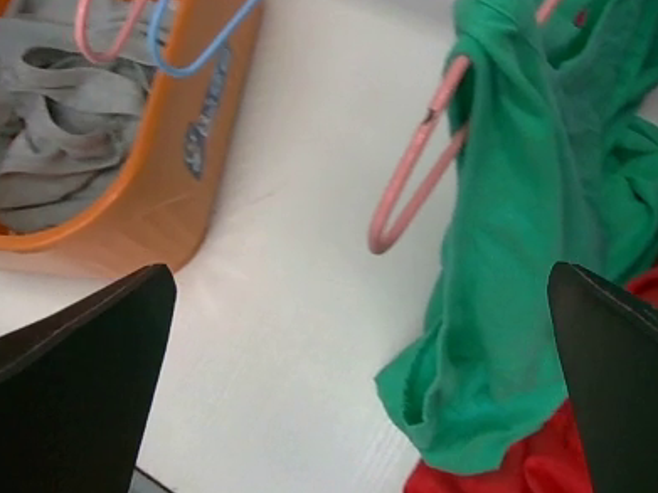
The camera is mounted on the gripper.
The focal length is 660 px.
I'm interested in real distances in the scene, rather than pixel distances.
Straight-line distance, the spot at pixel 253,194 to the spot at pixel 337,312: 13.1 cm.
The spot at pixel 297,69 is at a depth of 60.9 cm.
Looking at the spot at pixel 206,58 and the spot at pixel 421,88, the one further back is the spot at pixel 421,88.
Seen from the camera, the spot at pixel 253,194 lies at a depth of 57.3 cm.
